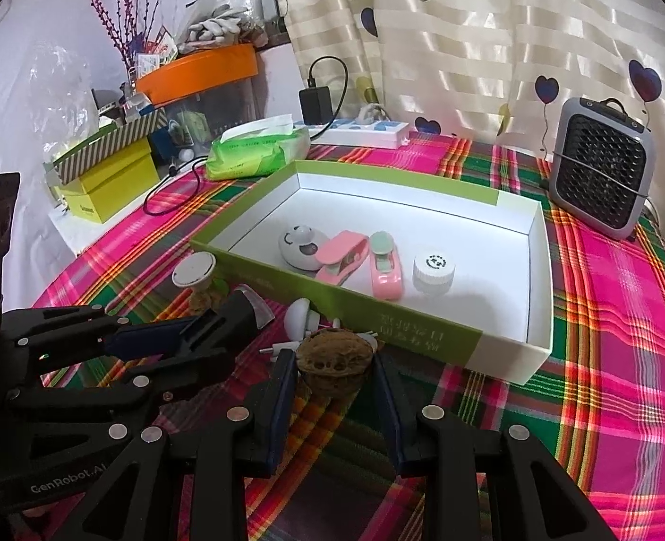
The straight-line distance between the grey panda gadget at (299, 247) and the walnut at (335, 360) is 10.8 cm.
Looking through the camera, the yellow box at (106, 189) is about 36.6 cm away.
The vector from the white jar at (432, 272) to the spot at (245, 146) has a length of 32.2 cm.
